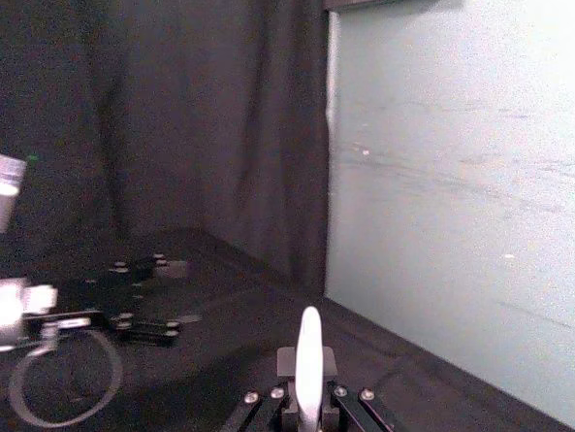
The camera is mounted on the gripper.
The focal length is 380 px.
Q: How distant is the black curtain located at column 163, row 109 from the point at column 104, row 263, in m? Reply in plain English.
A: The real-world distance between the point at column 104, row 263 and the black curtain located at column 163, row 109 is approximately 0.335 m.
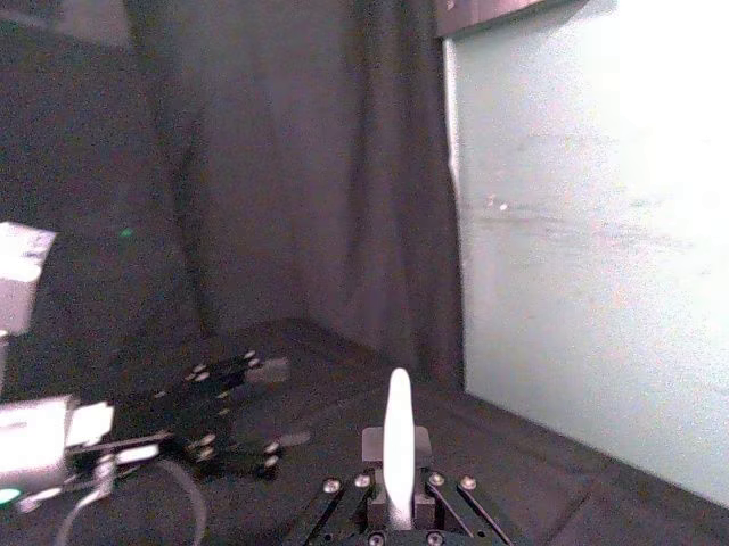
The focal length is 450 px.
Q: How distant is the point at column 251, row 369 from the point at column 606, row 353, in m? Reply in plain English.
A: The real-world distance between the point at column 606, row 353 and the point at column 251, row 369 is approximately 0.587 m.
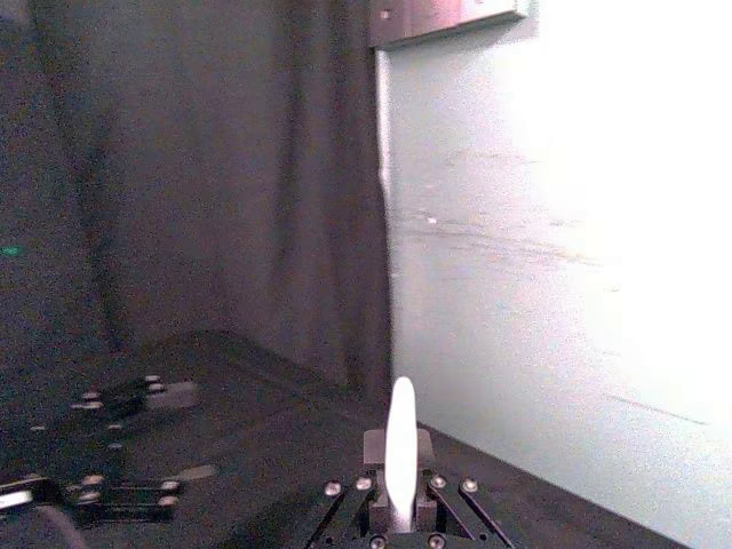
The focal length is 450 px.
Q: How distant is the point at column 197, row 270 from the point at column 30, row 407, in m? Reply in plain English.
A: The real-world distance between the point at column 30, row 407 and the point at column 197, row 270 is approximately 0.307 m.
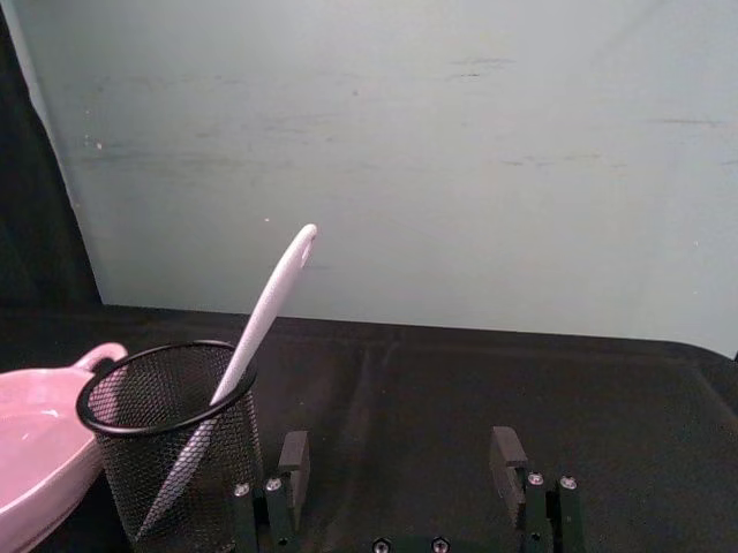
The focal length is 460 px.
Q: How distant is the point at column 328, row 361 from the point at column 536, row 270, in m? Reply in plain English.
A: The real-world distance between the point at column 536, row 270 and the point at column 328, row 361 is approximately 0.470 m.
